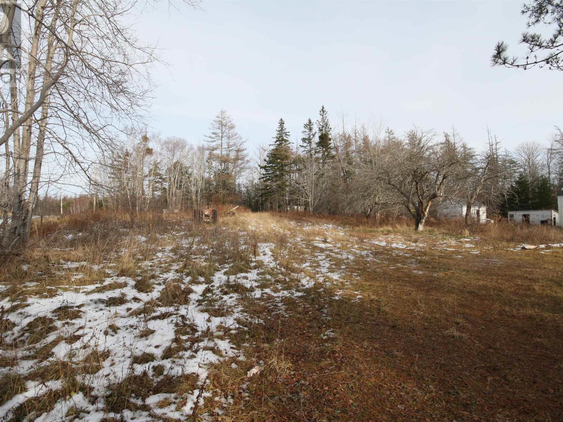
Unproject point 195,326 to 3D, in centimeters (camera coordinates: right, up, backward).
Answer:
(-121, -161, -371)

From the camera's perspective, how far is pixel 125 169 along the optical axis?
531 cm

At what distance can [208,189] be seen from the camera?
35.8 metres

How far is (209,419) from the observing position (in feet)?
7.16

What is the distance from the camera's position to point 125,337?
3237mm

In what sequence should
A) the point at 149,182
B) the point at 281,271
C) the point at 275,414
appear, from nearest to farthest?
1. the point at 275,414
2. the point at 281,271
3. the point at 149,182

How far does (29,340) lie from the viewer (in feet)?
9.53

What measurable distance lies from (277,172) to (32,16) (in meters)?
32.6

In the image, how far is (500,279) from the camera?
6.30 metres

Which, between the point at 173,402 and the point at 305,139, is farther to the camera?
the point at 305,139

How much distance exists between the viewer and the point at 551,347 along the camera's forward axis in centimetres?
334

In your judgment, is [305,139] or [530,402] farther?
[305,139]

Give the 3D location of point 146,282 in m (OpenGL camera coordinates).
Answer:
(-2.49, -1.32, -4.86)

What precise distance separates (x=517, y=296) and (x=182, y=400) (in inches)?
232

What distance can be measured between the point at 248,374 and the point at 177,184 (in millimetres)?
33637

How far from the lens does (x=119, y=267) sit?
5483 millimetres

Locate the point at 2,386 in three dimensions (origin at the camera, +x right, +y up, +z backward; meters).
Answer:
(-2.44, -1.53, -2.25)

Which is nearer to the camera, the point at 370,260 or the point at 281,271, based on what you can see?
the point at 281,271

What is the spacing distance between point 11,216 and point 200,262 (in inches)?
153

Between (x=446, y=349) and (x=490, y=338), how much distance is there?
75 cm

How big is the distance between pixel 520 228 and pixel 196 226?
57.5 feet

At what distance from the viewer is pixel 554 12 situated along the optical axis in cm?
362

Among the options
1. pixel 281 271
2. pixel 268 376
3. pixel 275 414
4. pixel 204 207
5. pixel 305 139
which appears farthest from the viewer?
pixel 305 139
